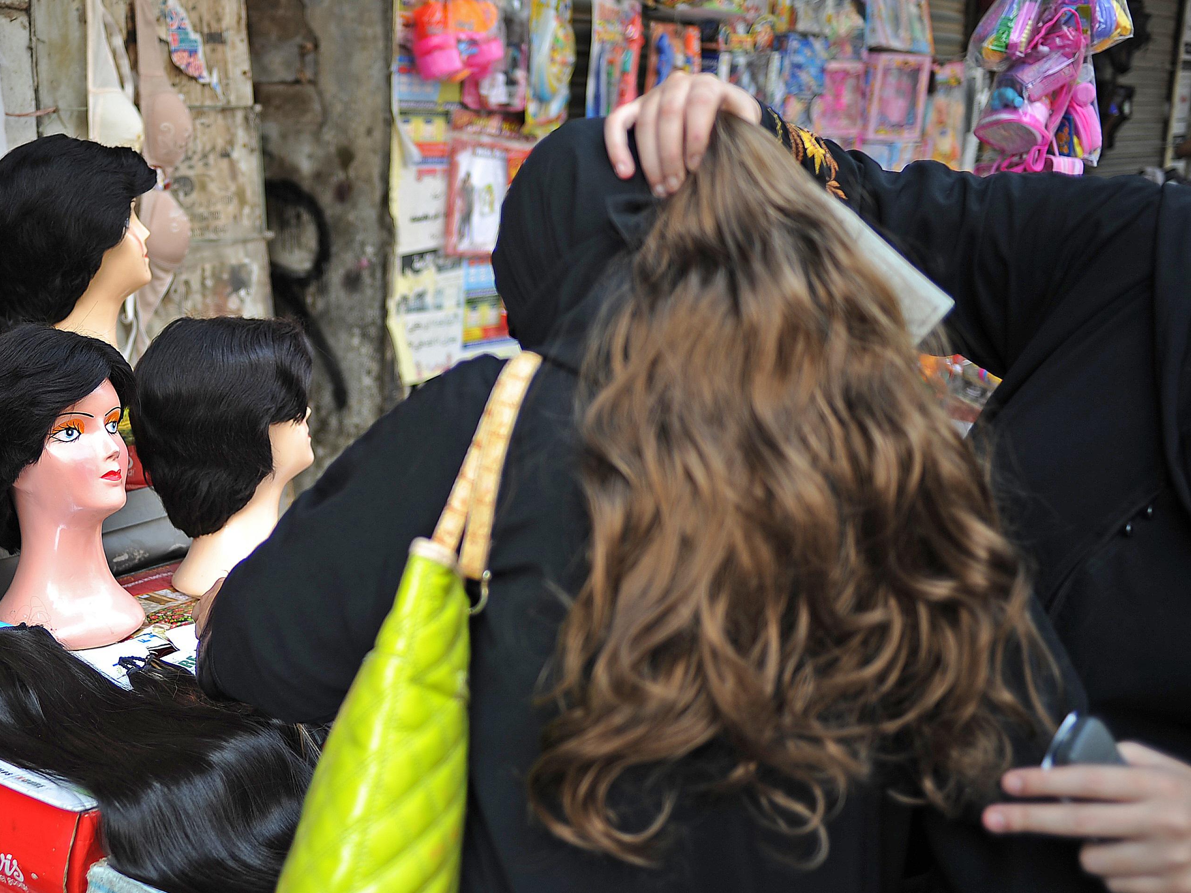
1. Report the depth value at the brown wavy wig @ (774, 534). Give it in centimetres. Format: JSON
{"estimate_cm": 90.8}
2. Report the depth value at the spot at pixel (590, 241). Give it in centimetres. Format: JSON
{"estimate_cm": 102.9}
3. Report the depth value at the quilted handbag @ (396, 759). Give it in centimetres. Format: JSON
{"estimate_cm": 95.9}
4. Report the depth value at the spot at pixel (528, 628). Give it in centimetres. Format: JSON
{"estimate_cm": 98.3}
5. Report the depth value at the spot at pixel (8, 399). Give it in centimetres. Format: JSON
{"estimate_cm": 190.1}
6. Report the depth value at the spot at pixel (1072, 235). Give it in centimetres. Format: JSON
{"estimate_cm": 124.5}
